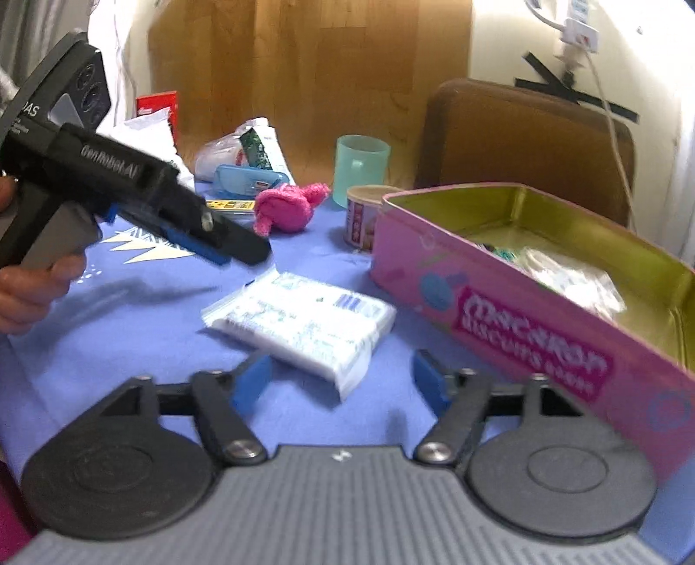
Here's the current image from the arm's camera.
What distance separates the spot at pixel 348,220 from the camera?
About 34.2 cm.

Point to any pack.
304,322

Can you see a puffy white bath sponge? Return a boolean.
False

